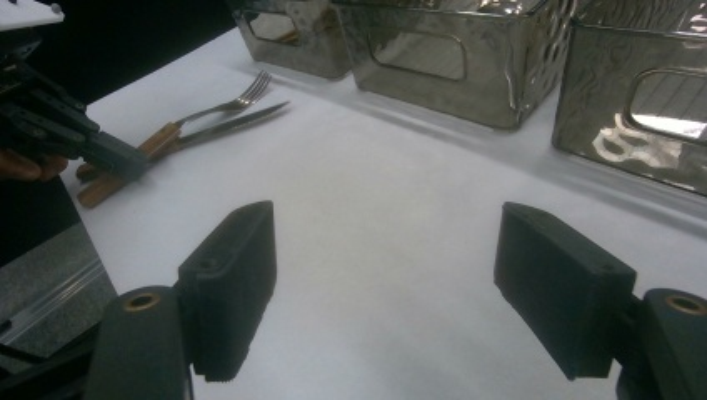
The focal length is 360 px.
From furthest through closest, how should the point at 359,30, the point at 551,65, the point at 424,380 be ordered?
1. the point at 359,30
2. the point at 551,65
3. the point at 424,380

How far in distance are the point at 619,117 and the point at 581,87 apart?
0.023 metres

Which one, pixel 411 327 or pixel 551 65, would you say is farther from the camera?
pixel 551 65

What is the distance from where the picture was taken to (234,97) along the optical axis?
375mm

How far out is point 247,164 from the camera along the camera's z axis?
11.29 inches

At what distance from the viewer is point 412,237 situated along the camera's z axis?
202mm

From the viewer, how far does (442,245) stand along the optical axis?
19.3cm

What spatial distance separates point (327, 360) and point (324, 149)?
0.522 feet

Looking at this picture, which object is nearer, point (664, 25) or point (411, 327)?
point (411, 327)

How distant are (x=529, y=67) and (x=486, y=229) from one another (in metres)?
0.101

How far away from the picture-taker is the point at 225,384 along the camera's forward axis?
0.168m

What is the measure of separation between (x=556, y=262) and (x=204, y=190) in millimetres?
254

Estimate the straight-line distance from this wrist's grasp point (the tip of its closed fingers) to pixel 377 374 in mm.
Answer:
82

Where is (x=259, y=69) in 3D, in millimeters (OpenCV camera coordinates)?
(-106, -148, 410)

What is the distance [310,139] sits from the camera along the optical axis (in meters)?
0.290

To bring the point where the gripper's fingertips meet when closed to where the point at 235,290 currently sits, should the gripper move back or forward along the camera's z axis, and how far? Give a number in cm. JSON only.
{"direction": "back", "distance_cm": 4.2}

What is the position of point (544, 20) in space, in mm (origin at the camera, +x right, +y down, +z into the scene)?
(106, -100, 200)

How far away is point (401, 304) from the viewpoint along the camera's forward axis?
176 millimetres

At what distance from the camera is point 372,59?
0.282 m

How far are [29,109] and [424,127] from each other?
0.293 metres

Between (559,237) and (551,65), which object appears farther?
(551,65)

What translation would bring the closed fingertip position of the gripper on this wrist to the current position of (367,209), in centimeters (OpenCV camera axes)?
(0.0, -0.1, 11.1)

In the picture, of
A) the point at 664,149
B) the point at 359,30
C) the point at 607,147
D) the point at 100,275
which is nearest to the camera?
the point at 664,149

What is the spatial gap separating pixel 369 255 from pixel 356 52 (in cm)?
17.5

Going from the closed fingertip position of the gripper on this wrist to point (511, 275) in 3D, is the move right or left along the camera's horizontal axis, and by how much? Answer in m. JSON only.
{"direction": "right", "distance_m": 0.032}

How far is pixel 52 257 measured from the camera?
128.4cm

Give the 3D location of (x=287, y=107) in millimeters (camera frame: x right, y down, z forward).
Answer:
(-60, -85, 333)
